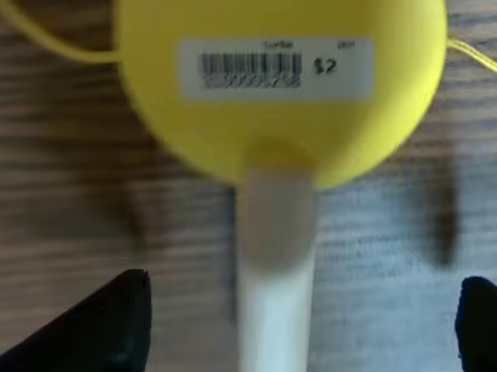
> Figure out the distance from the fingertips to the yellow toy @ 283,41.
It measures 5.1 cm.
